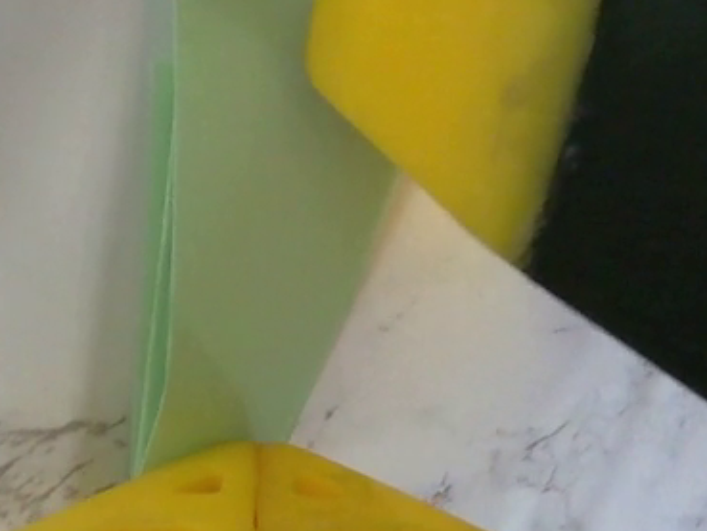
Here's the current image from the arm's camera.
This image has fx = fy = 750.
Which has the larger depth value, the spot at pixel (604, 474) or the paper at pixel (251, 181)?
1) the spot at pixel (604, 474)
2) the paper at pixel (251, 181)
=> 1
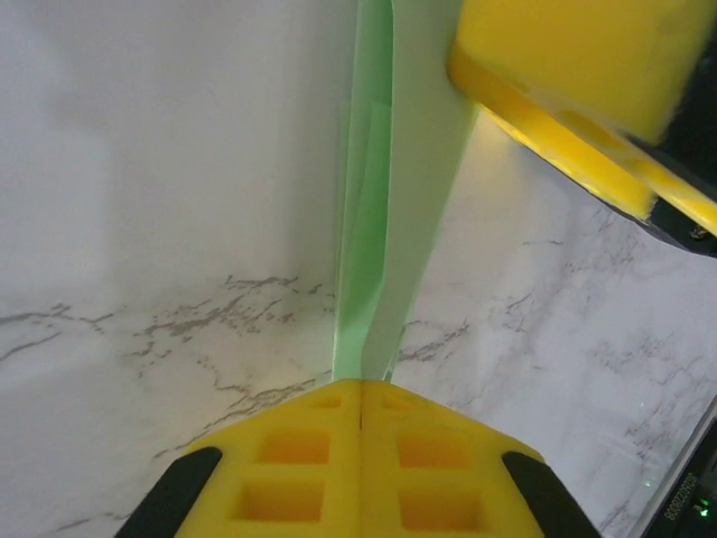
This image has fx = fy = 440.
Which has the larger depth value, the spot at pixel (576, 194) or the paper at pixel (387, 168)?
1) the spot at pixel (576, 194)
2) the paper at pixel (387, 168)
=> 1
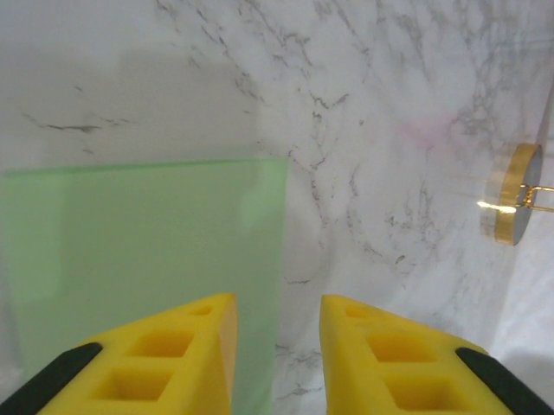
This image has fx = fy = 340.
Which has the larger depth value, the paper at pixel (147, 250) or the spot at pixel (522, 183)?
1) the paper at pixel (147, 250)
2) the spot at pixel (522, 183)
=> 2
